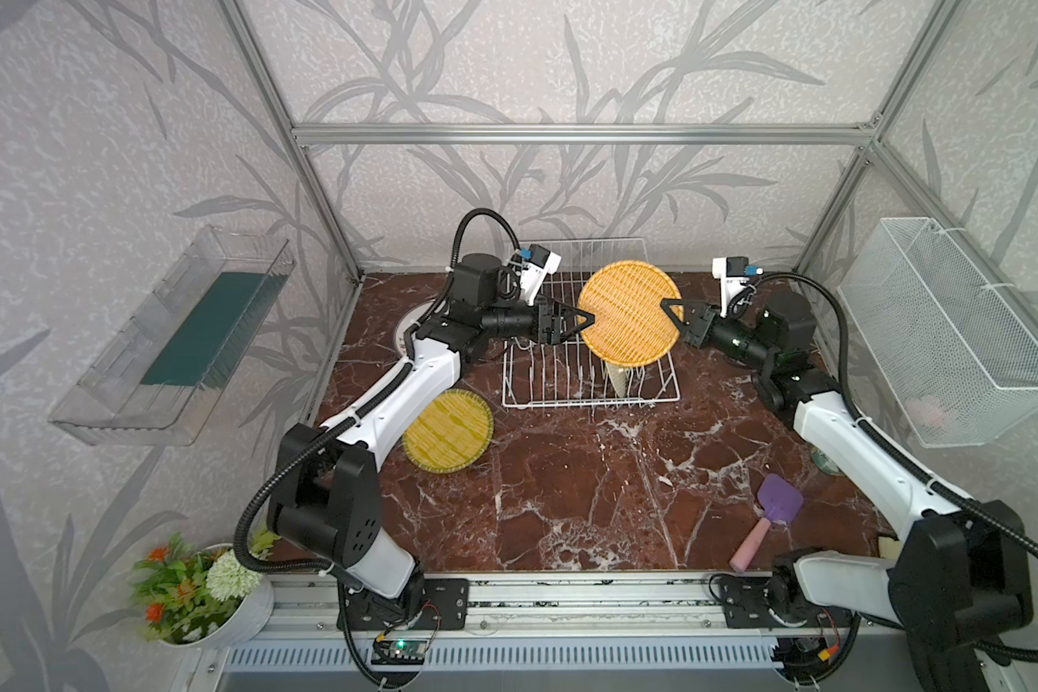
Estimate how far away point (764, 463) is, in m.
0.909
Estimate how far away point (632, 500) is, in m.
0.862
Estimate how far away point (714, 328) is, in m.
0.702
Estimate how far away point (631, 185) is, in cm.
109.1
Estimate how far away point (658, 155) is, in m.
1.031
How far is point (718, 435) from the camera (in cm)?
94.7
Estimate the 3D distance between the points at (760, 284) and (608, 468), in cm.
45.1
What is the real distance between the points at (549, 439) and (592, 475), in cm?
11.1
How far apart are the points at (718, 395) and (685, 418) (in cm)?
9.4
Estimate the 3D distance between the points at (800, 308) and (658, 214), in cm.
59.8
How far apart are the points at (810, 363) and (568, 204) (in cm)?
66.7
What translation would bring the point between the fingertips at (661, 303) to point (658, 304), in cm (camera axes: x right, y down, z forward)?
-0.4, 0.1, 0.5
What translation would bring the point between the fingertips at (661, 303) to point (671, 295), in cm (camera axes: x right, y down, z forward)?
1.5, -1.3, -0.7
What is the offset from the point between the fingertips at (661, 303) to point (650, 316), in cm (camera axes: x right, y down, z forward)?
-1.6, 2.1, 0.8
